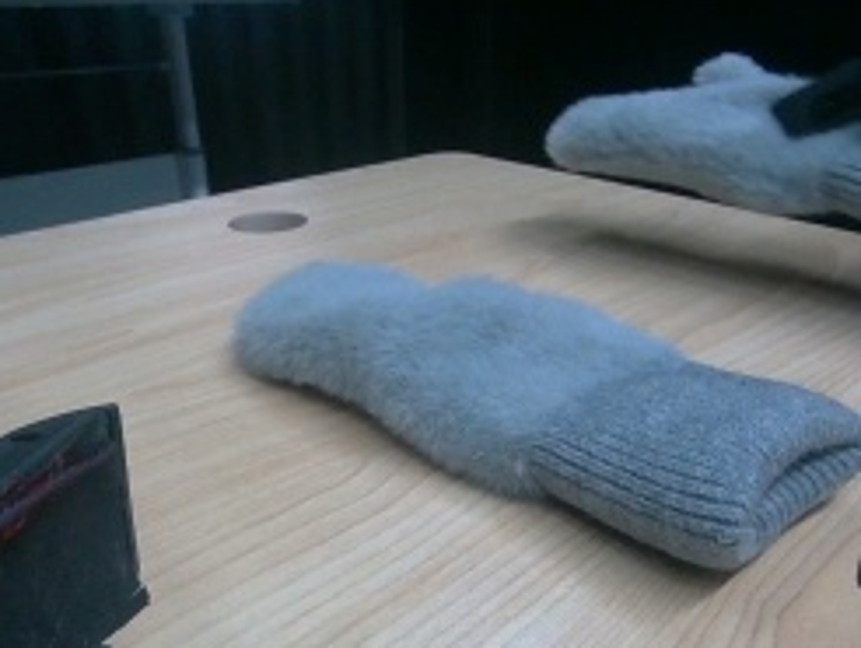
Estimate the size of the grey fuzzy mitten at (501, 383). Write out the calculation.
Physical size: about 20.8 cm
Edge pixels: (263, 293), (816, 503)
Size in pixels = sqrt((816 - 263)^2 + (503 - 293)^2) = 592 px
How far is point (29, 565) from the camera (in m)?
0.07
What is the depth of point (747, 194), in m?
0.35
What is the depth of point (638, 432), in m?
0.20
